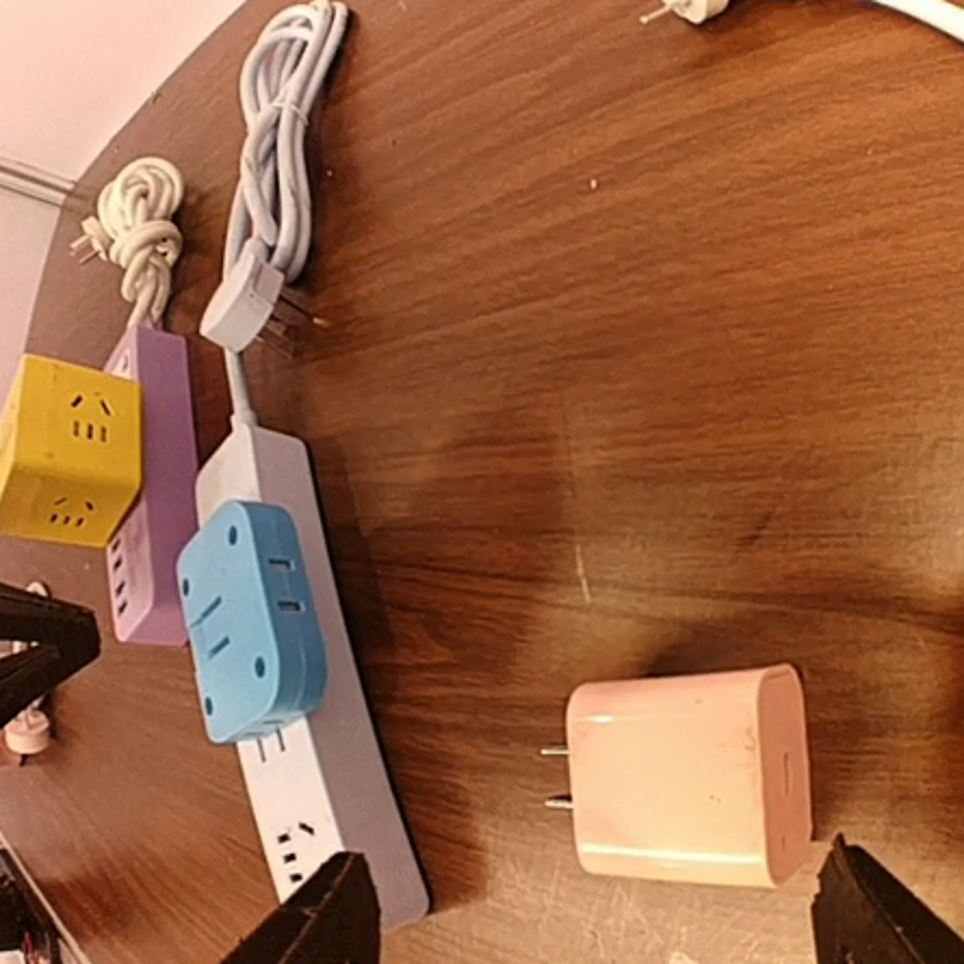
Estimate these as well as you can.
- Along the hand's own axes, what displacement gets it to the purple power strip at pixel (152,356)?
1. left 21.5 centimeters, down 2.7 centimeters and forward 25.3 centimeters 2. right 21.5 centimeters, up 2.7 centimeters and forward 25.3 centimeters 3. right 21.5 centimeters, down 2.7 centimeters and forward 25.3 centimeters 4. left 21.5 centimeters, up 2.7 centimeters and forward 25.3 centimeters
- 4
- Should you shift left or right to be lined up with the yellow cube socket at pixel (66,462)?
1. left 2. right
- 1
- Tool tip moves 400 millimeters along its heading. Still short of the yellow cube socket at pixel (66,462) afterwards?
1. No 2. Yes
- 1
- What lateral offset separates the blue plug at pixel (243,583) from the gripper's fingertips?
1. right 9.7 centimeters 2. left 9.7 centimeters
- 2
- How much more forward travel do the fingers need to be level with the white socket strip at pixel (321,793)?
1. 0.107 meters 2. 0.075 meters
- 2
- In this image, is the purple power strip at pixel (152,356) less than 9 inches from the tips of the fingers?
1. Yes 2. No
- 2
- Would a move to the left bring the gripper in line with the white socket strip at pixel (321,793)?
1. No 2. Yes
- 2
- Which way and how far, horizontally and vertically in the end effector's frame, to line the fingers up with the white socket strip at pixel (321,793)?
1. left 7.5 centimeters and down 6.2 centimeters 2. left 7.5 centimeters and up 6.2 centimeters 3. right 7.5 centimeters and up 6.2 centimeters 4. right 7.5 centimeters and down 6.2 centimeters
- 1
